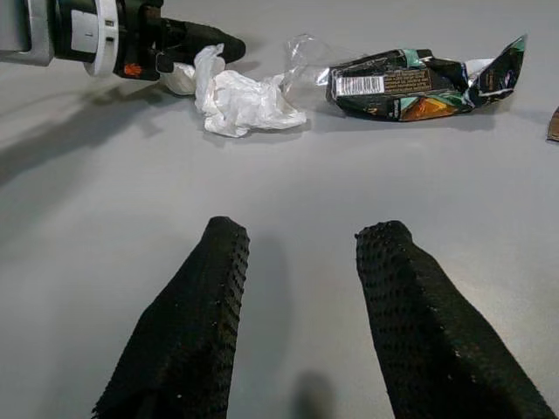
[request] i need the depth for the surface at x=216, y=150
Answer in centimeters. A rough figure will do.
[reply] 23
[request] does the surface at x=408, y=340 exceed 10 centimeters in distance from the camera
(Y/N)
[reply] N
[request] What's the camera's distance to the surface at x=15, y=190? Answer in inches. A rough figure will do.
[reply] 9
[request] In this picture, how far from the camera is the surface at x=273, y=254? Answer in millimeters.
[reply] 167
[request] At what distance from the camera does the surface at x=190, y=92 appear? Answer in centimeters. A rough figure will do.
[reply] 28
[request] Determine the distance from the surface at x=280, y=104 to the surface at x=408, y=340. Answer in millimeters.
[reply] 188
